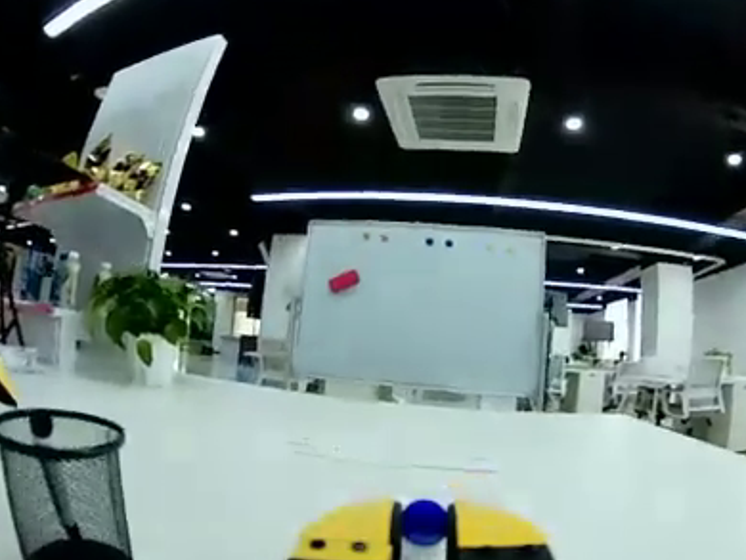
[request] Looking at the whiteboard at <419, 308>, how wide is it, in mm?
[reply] Approximately 587mm.
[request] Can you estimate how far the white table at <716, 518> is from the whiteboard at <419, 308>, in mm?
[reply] Approximately 1201mm.
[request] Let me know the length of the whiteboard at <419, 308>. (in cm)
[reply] Approximately 91cm.
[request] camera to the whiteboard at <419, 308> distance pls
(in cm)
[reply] Approximately 143cm.
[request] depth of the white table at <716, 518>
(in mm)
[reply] Approximately 288mm.
